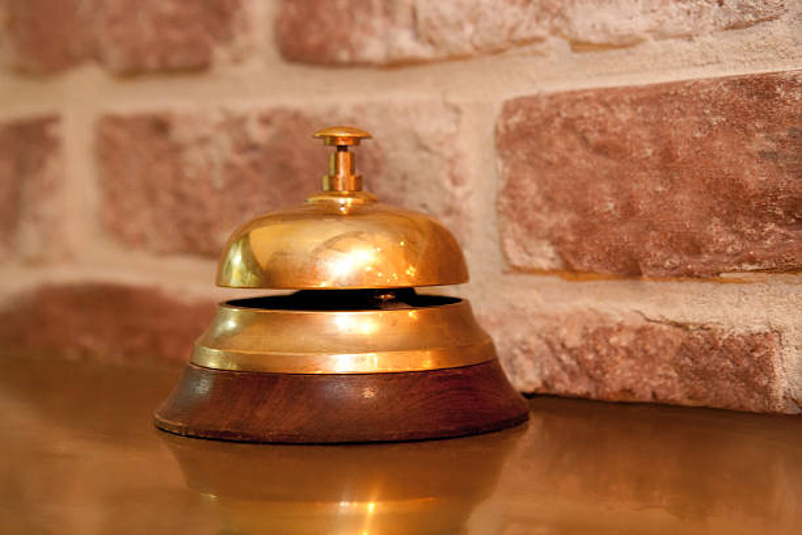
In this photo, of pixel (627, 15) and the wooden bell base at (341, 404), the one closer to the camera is the wooden bell base at (341, 404).
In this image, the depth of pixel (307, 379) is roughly 42.2 cm.
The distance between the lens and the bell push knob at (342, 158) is 46.6 cm.
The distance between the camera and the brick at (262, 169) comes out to 59.4 cm.
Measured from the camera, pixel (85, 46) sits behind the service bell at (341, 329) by 23.0 cm.
